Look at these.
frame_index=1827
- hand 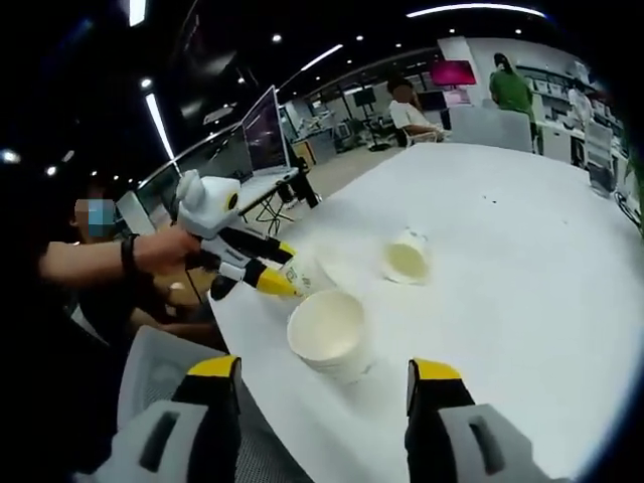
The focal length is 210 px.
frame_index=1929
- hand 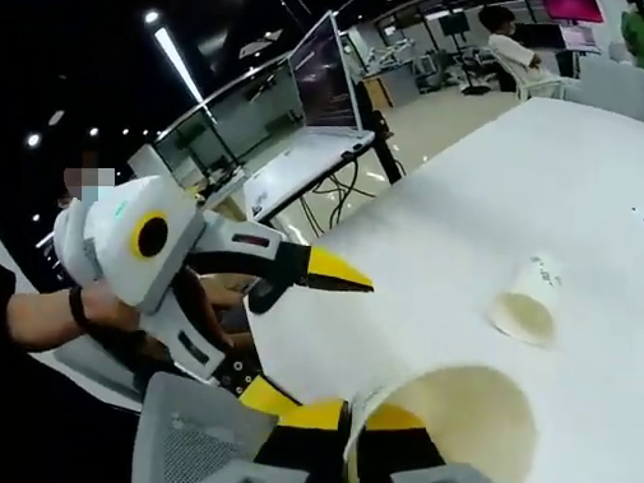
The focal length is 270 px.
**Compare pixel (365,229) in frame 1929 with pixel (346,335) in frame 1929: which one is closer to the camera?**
pixel (346,335) in frame 1929

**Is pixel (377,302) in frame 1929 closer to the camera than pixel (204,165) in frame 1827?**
yep

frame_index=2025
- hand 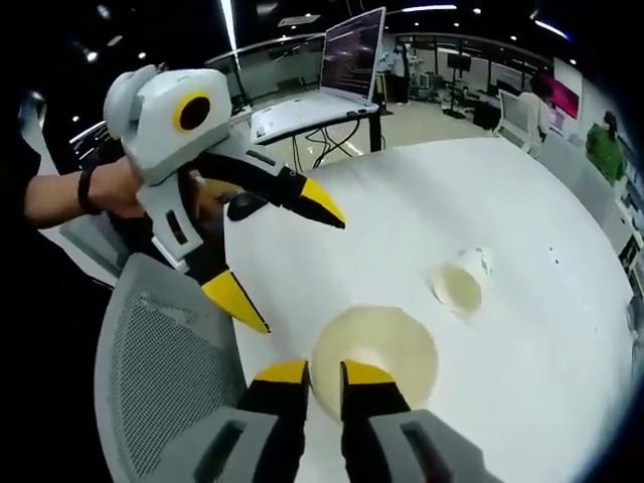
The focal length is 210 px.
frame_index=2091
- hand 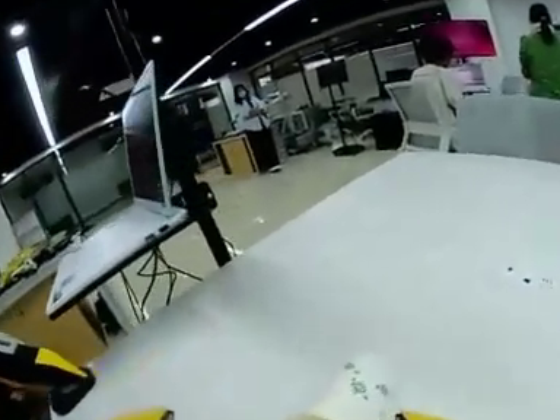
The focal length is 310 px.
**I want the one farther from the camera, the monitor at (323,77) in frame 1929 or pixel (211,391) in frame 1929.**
the monitor at (323,77) in frame 1929

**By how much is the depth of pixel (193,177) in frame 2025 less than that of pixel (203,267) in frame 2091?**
6.9 ft

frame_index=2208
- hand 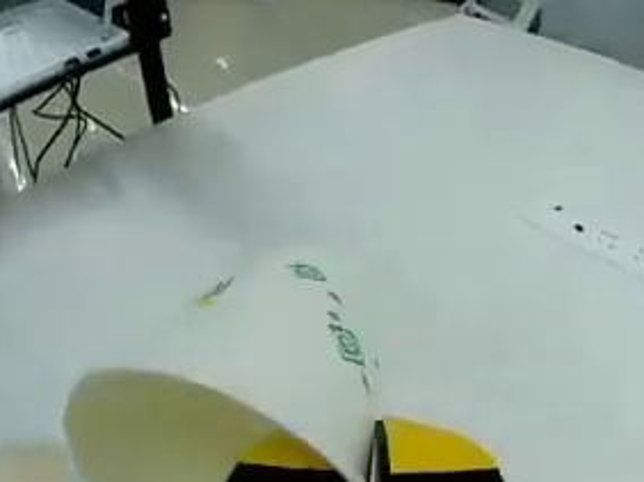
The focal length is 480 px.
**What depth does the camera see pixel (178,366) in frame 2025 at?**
0.6 ft

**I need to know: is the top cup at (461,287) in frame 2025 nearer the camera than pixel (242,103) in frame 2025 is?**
yep

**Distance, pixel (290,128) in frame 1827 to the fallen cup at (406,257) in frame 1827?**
19.5 ft

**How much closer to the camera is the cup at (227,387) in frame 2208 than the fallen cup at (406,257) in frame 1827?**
0.7 ft

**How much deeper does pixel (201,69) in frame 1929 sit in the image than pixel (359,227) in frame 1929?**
11.5 ft

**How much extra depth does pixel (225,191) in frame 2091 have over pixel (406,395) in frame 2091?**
13.5 ft

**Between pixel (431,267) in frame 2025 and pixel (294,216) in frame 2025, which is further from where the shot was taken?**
pixel (294,216) in frame 2025

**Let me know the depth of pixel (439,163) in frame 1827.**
2.1 ft

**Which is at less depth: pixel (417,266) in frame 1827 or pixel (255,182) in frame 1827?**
pixel (417,266) in frame 1827

